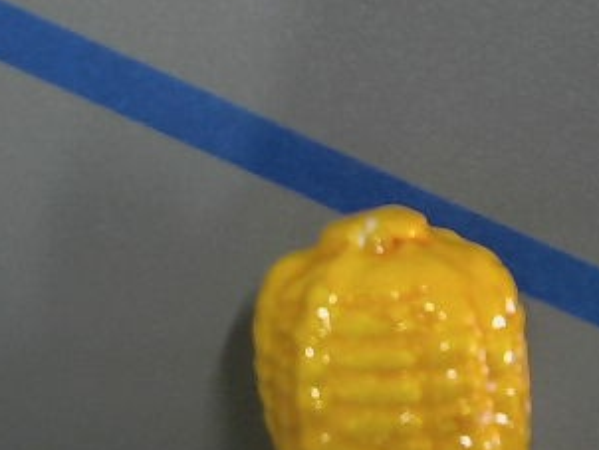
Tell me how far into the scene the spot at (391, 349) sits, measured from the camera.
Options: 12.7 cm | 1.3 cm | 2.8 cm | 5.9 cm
12.7 cm
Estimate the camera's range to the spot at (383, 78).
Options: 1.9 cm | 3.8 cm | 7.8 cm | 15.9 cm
15.9 cm
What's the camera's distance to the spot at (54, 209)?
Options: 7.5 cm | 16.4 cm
16.4 cm
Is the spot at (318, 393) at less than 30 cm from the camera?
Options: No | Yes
Yes
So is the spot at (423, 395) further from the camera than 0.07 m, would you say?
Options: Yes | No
Yes
